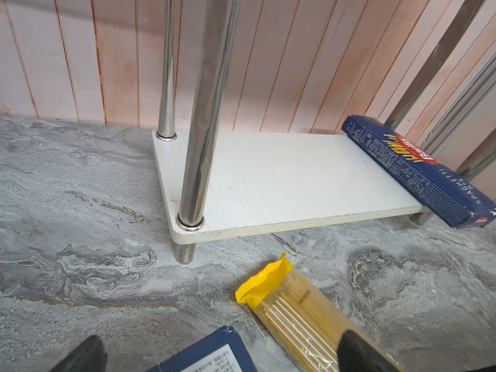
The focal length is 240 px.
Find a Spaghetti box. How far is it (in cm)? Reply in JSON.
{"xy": [456, 201], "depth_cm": 33.9}
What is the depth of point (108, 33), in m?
0.407
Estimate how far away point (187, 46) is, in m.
0.445
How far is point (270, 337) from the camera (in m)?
0.255
